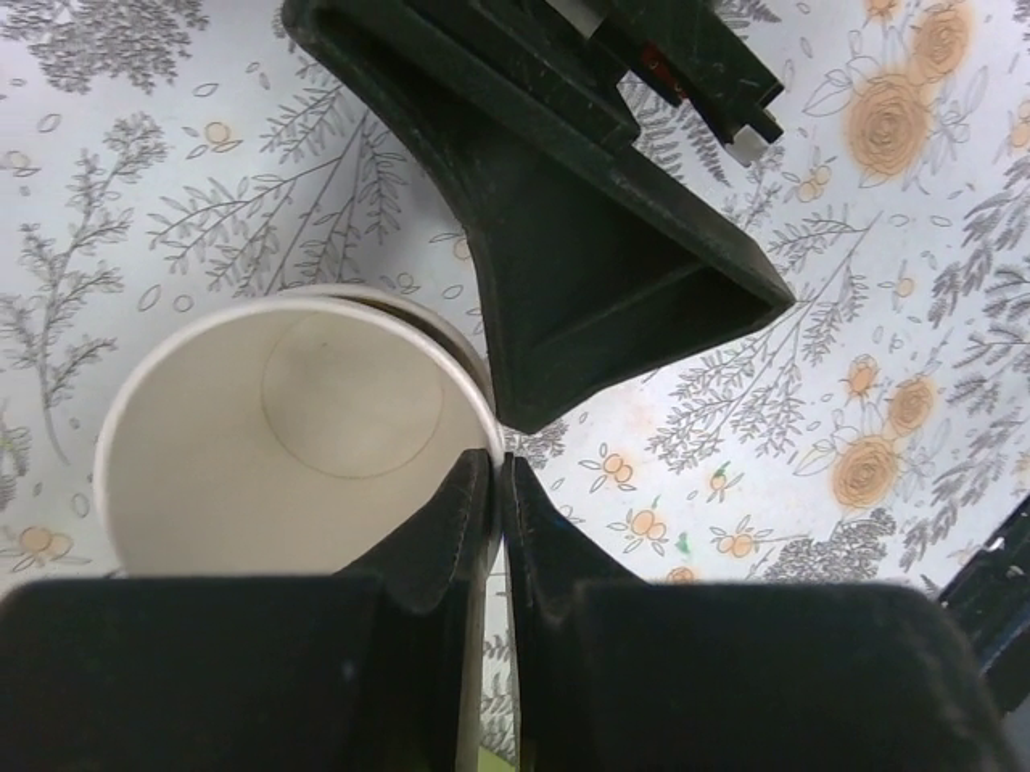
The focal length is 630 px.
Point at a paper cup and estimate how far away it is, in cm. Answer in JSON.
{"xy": [292, 425], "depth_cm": 19.3}
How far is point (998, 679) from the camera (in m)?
0.41
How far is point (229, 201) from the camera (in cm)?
22.7
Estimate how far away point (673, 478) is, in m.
0.30
